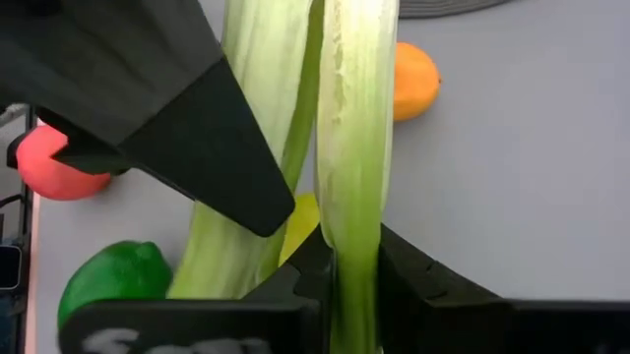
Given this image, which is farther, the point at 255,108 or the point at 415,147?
the point at 415,147

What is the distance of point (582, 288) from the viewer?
180mm

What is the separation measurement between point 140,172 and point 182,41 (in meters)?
0.28

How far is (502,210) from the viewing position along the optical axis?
0.672 feet

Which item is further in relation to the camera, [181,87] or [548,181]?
[548,181]

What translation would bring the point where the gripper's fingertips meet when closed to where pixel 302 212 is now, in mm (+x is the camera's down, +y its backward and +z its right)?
(1, -69, -18)

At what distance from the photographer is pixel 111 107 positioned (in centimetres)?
6.5

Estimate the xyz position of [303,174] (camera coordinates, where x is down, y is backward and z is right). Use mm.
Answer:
(-3, -253, -10)

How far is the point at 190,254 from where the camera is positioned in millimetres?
94

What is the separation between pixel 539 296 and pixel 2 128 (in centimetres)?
59.7

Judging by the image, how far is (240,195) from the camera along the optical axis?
7.7 centimetres

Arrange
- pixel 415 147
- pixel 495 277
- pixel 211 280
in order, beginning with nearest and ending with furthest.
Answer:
1. pixel 211 280
2. pixel 495 277
3. pixel 415 147

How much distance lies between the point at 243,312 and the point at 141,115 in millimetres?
52

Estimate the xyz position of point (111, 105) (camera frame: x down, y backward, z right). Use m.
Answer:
(-0.015, -0.065, -0.042)

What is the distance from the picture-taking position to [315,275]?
0.219 feet

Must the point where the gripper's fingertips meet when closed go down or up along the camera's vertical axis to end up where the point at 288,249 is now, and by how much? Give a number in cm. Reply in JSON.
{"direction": "down", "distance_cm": 2.0}

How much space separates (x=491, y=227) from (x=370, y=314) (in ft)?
0.51

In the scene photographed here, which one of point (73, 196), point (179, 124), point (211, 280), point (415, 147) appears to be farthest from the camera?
point (73, 196)

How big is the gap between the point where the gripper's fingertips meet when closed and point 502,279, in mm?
140

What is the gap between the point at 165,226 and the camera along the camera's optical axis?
279 mm

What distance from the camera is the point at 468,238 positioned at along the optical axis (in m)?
0.21

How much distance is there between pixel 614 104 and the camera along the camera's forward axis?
0.20 meters

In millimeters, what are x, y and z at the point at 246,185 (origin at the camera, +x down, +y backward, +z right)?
(2, -78, -17)

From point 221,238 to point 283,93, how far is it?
45mm

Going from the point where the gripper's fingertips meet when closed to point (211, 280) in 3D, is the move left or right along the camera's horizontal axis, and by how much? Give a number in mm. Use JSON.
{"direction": "left", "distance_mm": 41}

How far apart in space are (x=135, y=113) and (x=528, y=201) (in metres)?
0.22

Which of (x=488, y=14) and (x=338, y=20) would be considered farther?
(x=488, y=14)
